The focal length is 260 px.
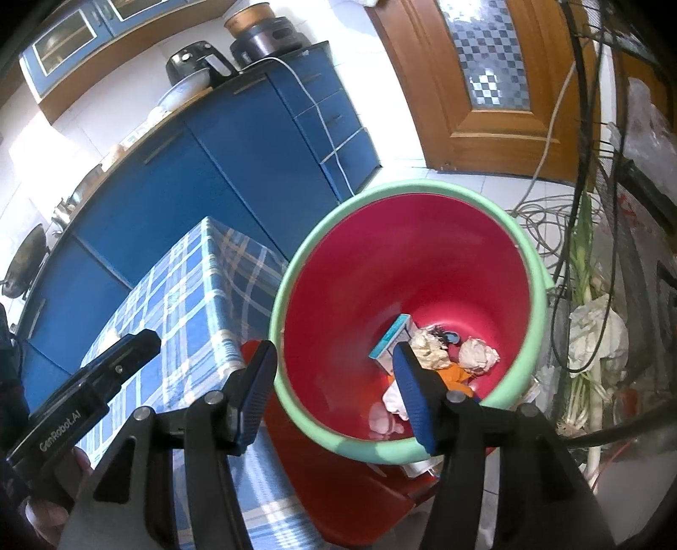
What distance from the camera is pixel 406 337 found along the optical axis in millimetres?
397

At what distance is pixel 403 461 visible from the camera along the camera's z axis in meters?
0.12

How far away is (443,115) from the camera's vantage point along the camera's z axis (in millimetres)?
853

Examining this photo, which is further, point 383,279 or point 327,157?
point 327,157

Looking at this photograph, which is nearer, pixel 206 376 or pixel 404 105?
pixel 206 376

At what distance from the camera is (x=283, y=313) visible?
26.1 cm

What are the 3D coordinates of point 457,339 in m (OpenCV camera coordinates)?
(0.189, 0.092, 0.365)

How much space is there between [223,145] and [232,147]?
0.04 meters

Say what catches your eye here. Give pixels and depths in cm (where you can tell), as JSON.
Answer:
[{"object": "blue plaid table", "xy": [186, 296], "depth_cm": 29.0}, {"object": "small teal-and-white box", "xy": [392, 343]}]

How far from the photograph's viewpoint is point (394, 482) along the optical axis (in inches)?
10.65

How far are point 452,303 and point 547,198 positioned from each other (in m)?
0.87

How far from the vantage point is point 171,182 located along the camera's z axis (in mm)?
624

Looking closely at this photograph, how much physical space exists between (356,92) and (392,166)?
46.4cm

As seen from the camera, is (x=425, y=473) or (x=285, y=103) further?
(x=285, y=103)

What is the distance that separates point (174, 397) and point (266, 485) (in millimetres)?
134

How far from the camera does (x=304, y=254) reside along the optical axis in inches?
11.03

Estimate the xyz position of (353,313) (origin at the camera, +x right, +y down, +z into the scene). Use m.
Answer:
(0.025, 0.046, 0.350)

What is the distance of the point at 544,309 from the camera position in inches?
4.72
